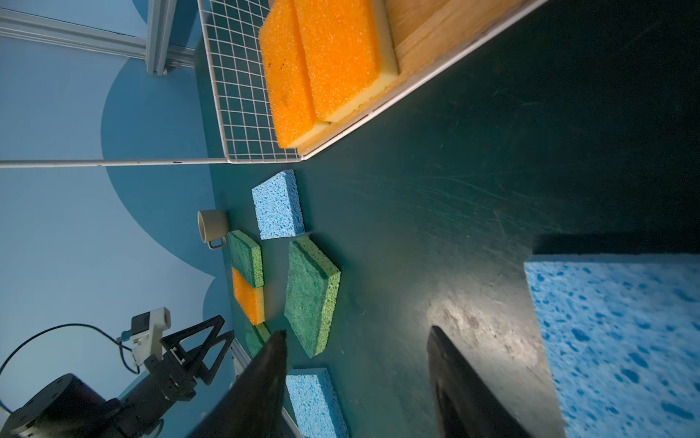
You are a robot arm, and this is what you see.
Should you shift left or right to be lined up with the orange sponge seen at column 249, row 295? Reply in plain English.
Hmm, left.
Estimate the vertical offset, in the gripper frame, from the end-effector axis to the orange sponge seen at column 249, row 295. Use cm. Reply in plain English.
Go 24.4 centimeters down.
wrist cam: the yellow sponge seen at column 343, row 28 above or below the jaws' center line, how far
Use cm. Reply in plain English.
It's 11.4 centimeters up.
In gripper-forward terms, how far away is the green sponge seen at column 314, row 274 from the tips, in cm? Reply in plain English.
Roughly 13.2 centimeters.
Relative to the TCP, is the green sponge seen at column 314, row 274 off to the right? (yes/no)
no
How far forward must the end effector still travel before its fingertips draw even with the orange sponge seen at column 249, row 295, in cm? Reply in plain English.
26.9 centimeters.
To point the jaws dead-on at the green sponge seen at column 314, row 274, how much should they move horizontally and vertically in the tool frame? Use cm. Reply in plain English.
It's 3.7 centimeters left and 7.9 centimeters down.
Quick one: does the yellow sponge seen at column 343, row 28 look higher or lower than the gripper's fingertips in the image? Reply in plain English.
In the image, the yellow sponge seen at column 343, row 28 appears higher than the gripper's fingertips.
